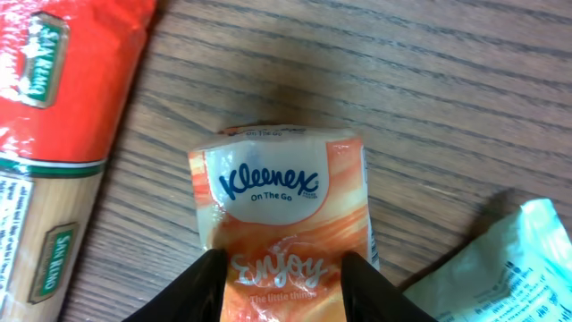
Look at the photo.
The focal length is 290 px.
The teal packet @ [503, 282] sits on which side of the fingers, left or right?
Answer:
right
